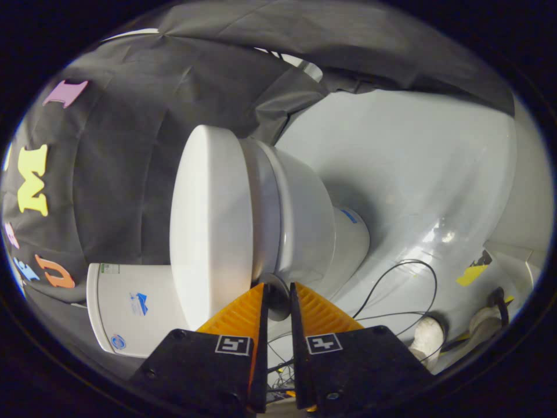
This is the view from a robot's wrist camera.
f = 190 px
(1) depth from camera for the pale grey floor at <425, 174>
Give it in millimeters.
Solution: 354 millimetres
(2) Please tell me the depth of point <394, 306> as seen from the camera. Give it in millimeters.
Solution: 341 millimetres
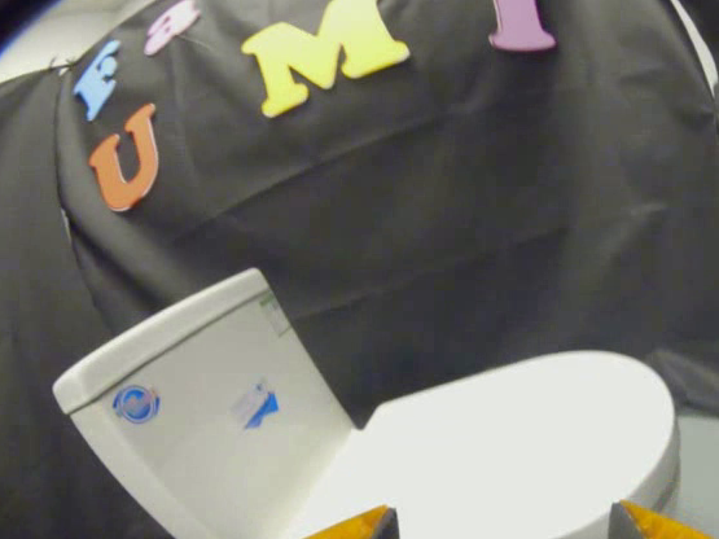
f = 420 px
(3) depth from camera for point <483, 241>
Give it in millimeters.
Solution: 1031 millimetres
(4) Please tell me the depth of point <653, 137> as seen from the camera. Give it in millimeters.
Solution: 735 millimetres
